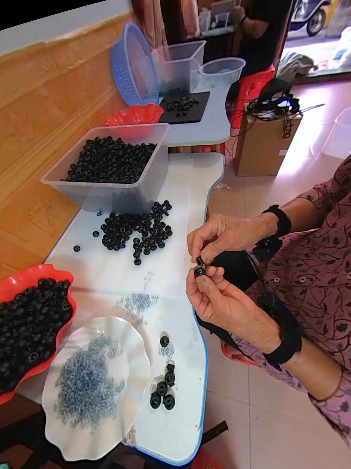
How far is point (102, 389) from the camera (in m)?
0.280
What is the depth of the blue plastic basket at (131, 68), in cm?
74.5
